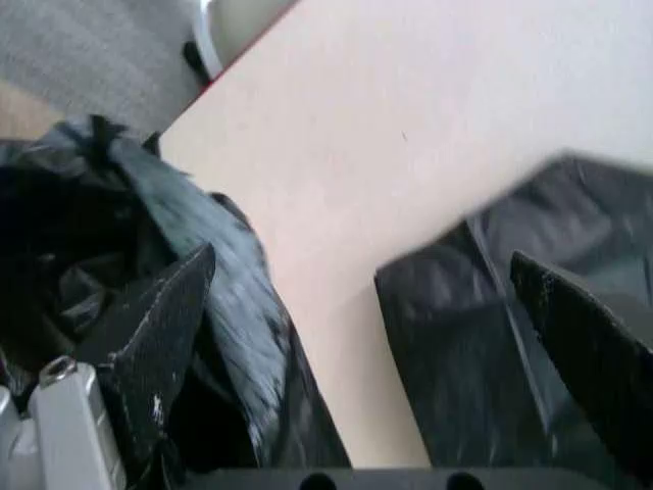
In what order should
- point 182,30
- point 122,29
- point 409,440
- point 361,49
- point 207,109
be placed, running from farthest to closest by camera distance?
point 182,30, point 122,29, point 207,109, point 361,49, point 409,440

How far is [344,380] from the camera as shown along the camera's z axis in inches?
17.81

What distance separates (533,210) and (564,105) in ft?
0.366

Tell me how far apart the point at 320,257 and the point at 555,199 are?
296 mm

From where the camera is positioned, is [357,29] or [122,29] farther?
[122,29]

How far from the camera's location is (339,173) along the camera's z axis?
0.500m

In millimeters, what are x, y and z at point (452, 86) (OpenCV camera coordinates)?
(178, -162, 447)

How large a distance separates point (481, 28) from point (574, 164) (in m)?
0.186

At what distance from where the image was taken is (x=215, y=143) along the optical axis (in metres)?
0.618

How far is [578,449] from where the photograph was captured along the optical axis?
30.7cm

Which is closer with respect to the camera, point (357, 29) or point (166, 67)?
point (357, 29)

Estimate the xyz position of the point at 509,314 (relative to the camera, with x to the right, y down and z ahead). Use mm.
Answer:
(191, 53, 333)

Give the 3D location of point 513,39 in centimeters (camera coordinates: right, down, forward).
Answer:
(24.9, -20.0, 42.2)

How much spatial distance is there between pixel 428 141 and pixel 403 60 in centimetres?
10.5

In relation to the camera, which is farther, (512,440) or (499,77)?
(499,77)

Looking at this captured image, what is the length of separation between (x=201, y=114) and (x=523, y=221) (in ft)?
1.863

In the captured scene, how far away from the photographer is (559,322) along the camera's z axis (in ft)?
0.311

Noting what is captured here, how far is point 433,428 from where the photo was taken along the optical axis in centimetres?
34.7

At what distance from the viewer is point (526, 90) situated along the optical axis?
1.336 ft

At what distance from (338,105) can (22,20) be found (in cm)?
56.1

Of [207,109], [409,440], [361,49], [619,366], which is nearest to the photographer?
[619,366]

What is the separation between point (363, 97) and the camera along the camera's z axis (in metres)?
0.501

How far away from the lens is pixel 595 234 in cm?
32.7
